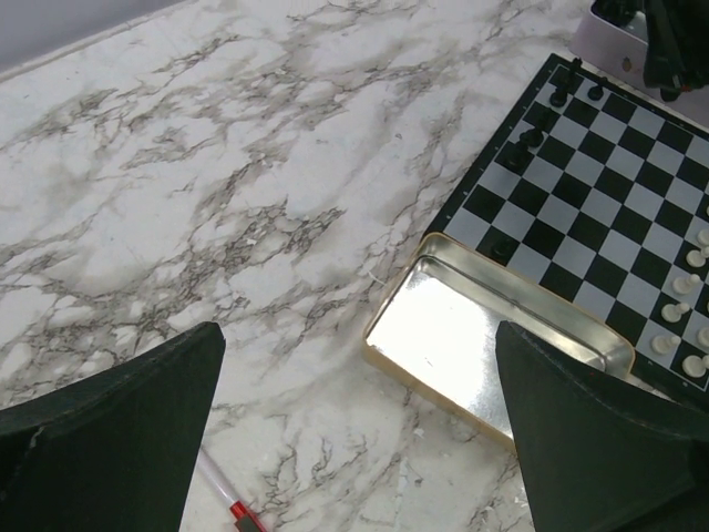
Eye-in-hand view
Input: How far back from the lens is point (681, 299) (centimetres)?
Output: 41.0
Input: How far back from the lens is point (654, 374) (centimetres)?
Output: 38.6
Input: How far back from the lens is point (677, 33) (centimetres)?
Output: 29.9
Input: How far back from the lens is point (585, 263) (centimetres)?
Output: 42.3
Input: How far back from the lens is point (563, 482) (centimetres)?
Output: 9.4
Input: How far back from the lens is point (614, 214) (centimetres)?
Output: 44.4
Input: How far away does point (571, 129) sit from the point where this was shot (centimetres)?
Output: 48.2
